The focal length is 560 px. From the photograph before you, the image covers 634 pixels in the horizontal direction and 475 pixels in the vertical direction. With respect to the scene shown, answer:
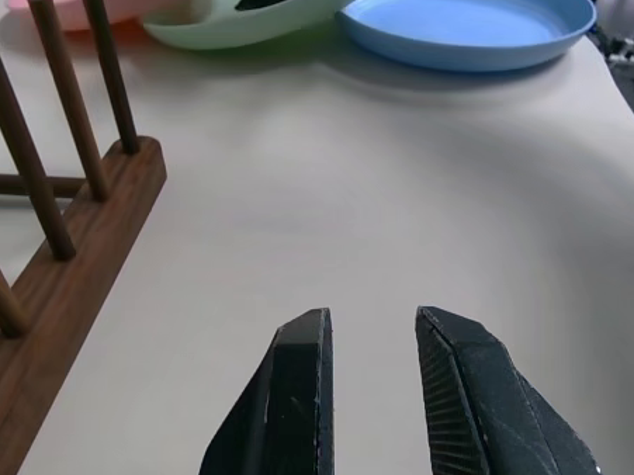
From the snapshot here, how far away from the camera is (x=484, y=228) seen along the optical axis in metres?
0.25

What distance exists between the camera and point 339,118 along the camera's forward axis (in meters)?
0.33

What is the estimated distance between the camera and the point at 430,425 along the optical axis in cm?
8.4

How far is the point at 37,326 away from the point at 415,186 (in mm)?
180

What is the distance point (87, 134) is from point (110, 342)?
81 millimetres

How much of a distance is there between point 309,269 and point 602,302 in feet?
0.39

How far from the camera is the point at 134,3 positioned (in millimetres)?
350

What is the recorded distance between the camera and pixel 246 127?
1.044 ft

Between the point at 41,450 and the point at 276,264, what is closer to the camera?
the point at 41,450

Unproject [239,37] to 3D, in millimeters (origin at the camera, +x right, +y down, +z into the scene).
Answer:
(-49, -126, 361)

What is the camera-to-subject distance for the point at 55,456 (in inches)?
6.58

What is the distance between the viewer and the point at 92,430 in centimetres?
17.5

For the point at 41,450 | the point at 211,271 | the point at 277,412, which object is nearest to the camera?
the point at 277,412

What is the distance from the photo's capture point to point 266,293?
0.22 meters

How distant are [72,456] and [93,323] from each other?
5.4 centimetres

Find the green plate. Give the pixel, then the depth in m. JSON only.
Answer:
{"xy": [241, 23], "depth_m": 0.352}

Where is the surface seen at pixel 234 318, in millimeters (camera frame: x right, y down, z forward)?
(-32, 31, 211)
